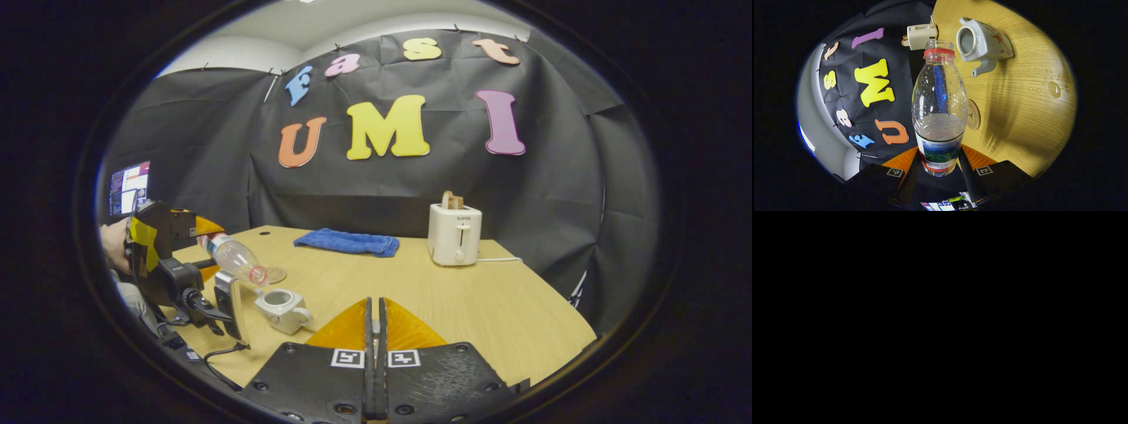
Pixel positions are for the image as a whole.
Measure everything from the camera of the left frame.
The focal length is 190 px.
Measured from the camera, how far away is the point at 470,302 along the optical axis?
0.285 m

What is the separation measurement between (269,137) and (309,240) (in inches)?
35.32

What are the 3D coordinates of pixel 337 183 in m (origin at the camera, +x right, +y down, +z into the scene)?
(-0.145, -0.229, 0.793)

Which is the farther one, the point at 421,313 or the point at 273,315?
the point at 421,313

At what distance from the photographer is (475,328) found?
21.4 centimetres

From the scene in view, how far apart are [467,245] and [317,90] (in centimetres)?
114.3

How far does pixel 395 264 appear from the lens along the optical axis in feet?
1.592

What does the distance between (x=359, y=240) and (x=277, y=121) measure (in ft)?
3.483

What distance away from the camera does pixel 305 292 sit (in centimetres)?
33.8

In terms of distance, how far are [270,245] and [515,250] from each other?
89.0 cm

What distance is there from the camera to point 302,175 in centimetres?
87.2

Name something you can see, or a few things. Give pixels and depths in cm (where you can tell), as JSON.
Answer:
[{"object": "bottle", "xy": [234, 260]}, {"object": "blue towel", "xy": [345, 241], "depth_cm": 62.9}, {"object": "wooden table", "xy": [470, 307], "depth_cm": 27.4}, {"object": "white toaster", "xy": [453, 235], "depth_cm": 42.3}, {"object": "monitor", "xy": [128, 188]}]

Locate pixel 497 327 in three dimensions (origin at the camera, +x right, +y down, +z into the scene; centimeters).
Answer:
(18.6, 16.1, 20.5)

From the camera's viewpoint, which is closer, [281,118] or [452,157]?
[452,157]

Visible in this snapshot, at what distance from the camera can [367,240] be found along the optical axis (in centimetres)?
64.5

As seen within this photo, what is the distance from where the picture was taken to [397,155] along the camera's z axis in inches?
25.82

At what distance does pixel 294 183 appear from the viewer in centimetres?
89.5
